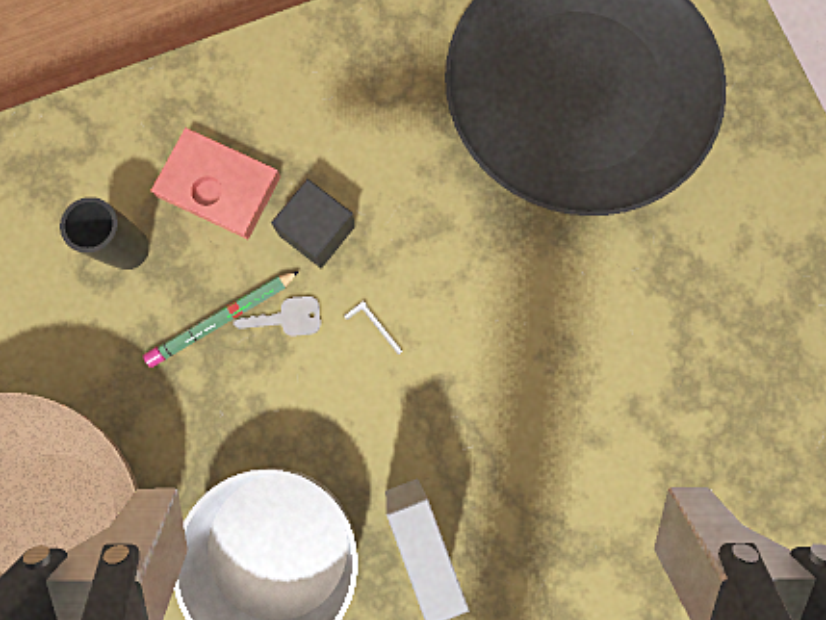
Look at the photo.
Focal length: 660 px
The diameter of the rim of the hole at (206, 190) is 2.2cm.
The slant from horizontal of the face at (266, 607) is 1°.
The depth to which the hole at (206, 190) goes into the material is 0.9cm.
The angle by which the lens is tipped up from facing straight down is 9°.
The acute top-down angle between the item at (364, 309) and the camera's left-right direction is 51°.
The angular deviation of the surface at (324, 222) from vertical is 90°.
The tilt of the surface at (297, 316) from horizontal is 0°.
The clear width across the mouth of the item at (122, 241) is 3.0cm.
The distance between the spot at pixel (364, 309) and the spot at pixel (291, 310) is 5.1cm.
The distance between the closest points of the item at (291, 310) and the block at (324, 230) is 2.1cm.
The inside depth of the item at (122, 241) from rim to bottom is 5.8cm.
